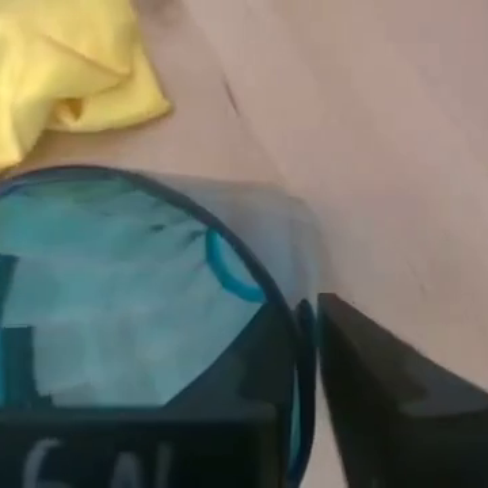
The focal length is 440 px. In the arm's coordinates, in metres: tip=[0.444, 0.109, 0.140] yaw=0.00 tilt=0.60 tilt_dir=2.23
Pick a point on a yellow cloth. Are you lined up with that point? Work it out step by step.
Yellow cloth: at (29, 67)
Going straight down, the gripper lands at: (384, 302)
Offset right in the picture ≈ -0.223 m
Offset up in the picture ≈ 0.155 m
Picture right, in the arm's axes = (cos(yaw), sin(yaw)) = (cos(0.00), sin(0.00)) = (1.000, 0.000)
Picture up, in the arm's axes = (-sin(yaw), cos(yaw)) = (0.000, 1.000)
Move = offset right × picture right + offset up × picture up = -0.223 × (1.000, 0.000) + 0.155 × (0.000, 1.000) = (-0.223, 0.155) m
New position = tip + move = (0.444, 0.109) + (-0.223, 0.155) = (0.221, 0.264) m
Length of the move = √((-0.223)² + 0.155²) = 0.272 m
Lined up (within 0.02 m)? 0.272 ≥ 0.02, so no
